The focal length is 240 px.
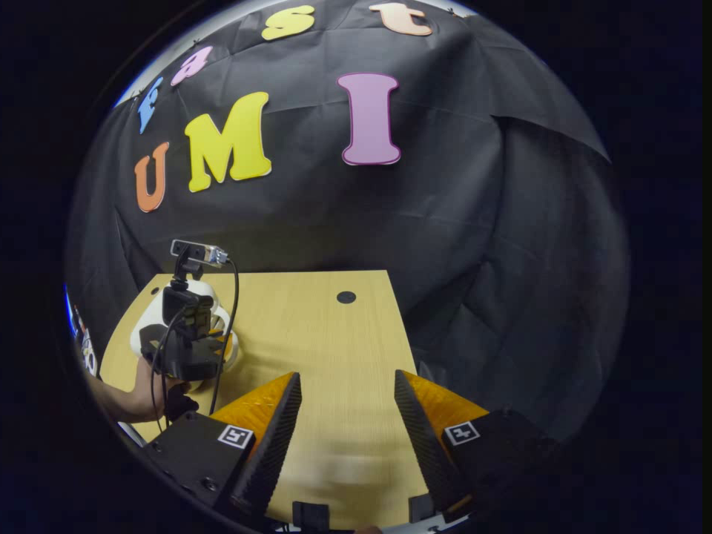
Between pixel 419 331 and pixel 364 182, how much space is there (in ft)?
2.79

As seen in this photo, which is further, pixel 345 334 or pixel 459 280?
pixel 459 280

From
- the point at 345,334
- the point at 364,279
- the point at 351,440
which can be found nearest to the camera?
the point at 351,440

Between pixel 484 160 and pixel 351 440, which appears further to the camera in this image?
pixel 484 160

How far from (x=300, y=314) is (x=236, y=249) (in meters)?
0.38

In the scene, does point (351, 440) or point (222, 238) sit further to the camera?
point (222, 238)

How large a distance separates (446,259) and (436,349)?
64.8 cm

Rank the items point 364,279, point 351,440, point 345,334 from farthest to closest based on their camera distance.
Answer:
1. point 364,279
2. point 345,334
3. point 351,440

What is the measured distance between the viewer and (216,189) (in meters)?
0.66

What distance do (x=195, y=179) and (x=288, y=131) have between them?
0.38m

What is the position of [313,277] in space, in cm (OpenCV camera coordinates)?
(-15.1, 4.0, 83.3)

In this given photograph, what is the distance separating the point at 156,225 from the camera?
68.1 centimetres

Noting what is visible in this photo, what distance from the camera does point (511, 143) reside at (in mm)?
636

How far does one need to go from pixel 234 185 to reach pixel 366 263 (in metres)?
0.56

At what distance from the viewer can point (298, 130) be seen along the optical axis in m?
0.58

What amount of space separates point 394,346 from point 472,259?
0.57m

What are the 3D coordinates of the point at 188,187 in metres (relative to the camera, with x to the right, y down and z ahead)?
(-0.594, -0.330, 0.650)

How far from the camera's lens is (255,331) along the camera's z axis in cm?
58.8

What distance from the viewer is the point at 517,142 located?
0.61 m

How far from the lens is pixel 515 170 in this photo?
0.67 meters

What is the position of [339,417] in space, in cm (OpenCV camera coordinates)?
(-3.0, 33.3, 37.6)

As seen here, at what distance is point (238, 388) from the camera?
0.42 metres

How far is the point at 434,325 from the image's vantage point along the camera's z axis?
1.11 metres
